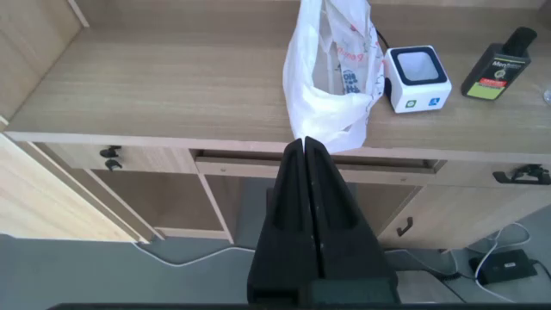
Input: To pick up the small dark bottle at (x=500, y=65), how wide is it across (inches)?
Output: 2.9 in wide.
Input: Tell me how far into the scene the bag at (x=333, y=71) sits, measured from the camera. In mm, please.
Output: About 608 mm.
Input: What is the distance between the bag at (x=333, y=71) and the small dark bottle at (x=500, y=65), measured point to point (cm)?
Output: They're about 29.4 cm apart.
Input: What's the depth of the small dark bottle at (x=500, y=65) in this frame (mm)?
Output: 507 mm or so.
